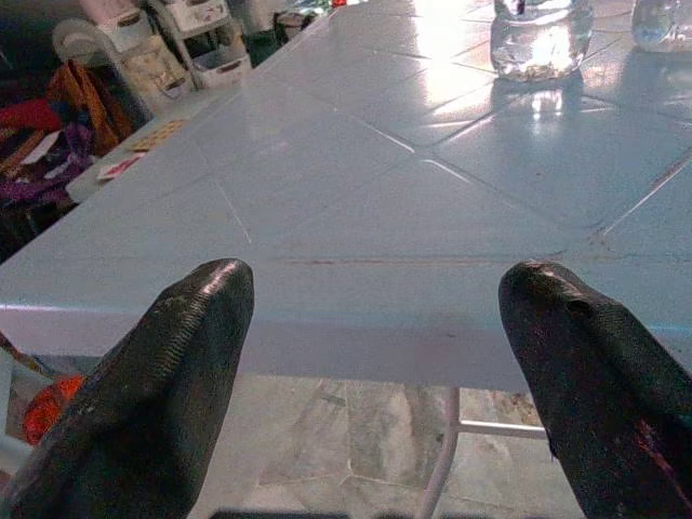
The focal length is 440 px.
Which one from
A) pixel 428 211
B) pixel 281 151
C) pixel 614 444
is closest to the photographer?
pixel 614 444

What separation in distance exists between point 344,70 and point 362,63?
2.2 cm

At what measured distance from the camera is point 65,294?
8.29 inches

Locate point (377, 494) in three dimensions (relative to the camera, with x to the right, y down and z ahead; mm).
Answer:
(54, 445, 837)

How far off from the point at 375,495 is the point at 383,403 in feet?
0.634

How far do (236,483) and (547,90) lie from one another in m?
0.927

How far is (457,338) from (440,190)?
8.8 cm

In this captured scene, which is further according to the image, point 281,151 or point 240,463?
point 240,463

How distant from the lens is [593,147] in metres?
0.213

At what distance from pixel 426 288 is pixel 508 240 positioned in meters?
0.039

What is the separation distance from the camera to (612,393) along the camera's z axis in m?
0.064

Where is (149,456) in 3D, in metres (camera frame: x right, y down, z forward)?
(-0.027, 0.026, 0.059)

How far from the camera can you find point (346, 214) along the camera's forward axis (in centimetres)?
21.1

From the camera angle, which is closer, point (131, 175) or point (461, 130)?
point (461, 130)

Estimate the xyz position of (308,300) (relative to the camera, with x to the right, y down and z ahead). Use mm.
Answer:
(-16, 15, 171)

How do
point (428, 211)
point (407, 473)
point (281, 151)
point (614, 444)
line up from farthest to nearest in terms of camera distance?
point (407, 473) > point (281, 151) > point (428, 211) > point (614, 444)

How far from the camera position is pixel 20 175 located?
4.201 feet

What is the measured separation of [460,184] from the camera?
210mm

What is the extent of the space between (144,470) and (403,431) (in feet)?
3.049

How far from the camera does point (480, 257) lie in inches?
6.55

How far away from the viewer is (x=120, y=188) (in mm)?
316

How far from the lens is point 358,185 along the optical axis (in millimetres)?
232

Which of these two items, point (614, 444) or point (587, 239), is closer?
point (614, 444)
